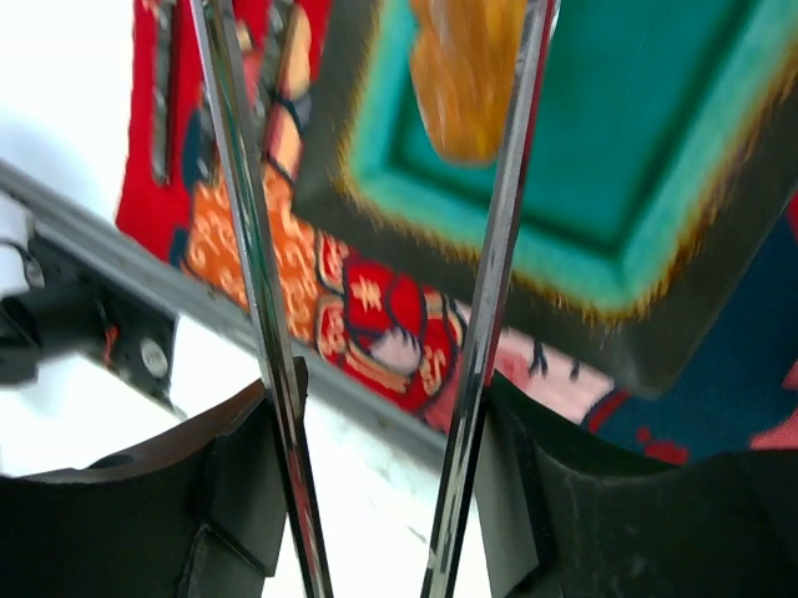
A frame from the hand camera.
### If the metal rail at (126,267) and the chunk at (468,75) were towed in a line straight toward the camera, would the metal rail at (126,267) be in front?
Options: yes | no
no

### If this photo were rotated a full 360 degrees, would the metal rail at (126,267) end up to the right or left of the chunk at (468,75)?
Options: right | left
left

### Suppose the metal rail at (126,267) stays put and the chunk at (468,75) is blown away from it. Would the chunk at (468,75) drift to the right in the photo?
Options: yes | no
yes

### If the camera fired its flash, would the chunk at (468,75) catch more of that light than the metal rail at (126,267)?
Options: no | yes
yes

